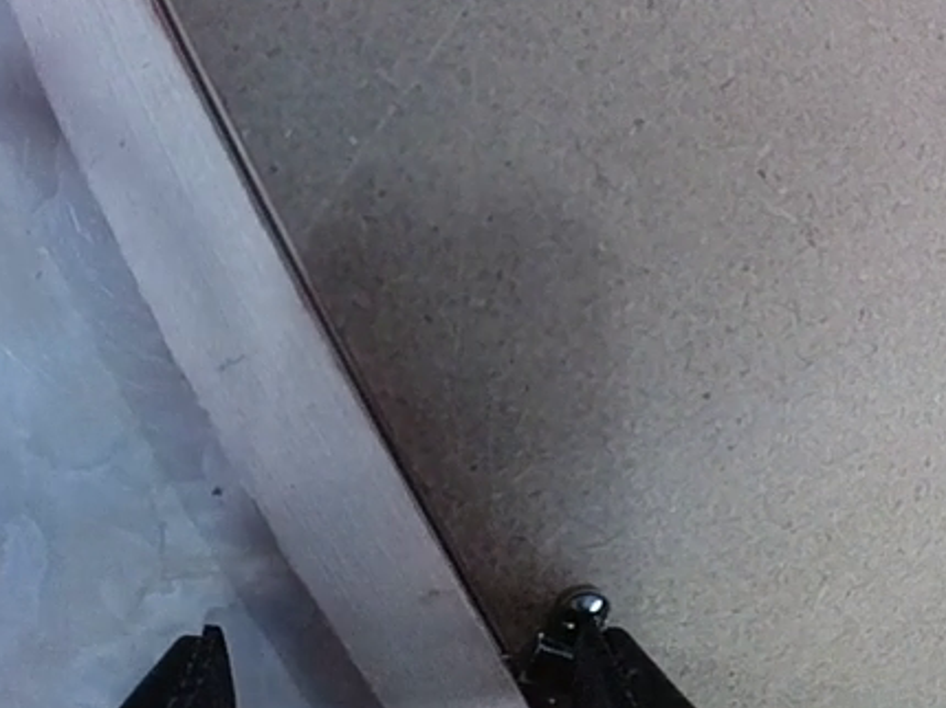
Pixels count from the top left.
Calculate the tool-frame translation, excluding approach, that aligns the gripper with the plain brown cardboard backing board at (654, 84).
3.3 centimeters right and 6.9 centimeters up.

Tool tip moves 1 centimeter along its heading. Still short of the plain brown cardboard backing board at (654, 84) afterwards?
Yep

